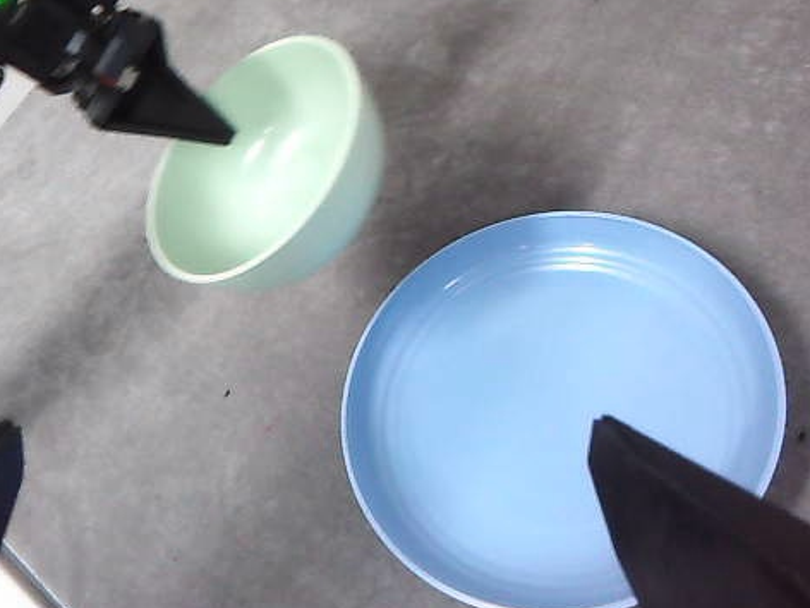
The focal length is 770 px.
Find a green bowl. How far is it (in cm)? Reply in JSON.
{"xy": [266, 174], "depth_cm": 44.2}
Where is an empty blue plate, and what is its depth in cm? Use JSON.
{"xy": [567, 407], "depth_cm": 36.8}
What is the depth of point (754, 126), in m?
0.41
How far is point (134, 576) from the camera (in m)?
0.44
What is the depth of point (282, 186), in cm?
43.7
